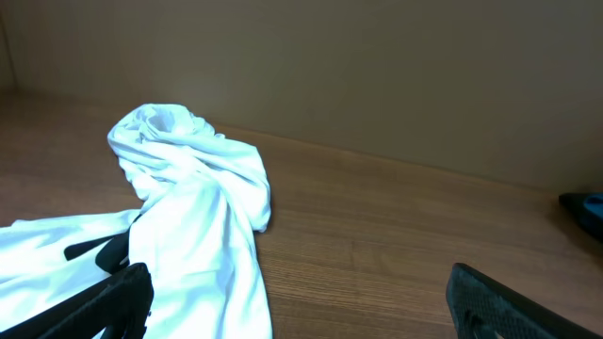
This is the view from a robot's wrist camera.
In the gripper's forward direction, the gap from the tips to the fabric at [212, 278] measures 4.5 inches.
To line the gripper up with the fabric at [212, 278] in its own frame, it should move 2.9 inches left and 4.6 inches down.
